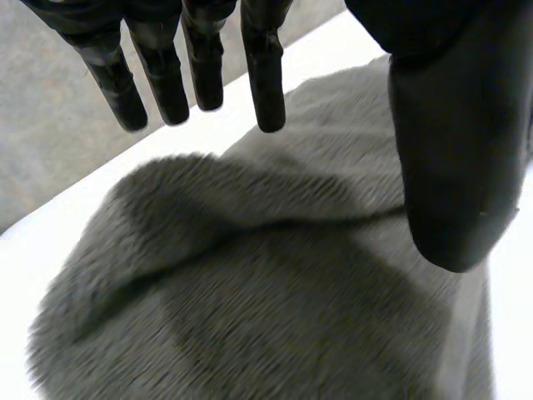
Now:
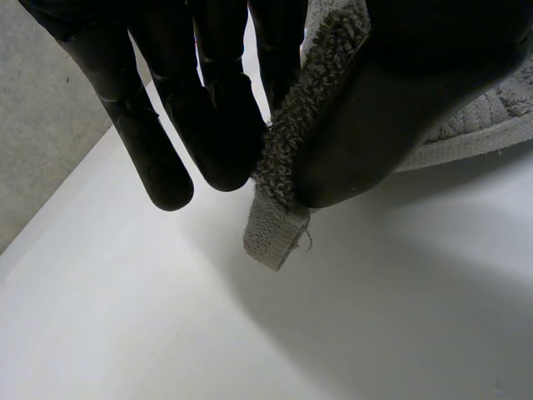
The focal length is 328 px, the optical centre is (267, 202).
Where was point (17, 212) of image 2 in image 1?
[43, 189]
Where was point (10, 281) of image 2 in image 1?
[16, 251]
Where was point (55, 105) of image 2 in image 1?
[106, 106]
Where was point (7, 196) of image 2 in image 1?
[40, 173]
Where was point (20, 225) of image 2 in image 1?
[41, 201]
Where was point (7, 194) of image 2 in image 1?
[39, 171]
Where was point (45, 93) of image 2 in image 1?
[101, 95]
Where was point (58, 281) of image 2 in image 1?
[56, 268]
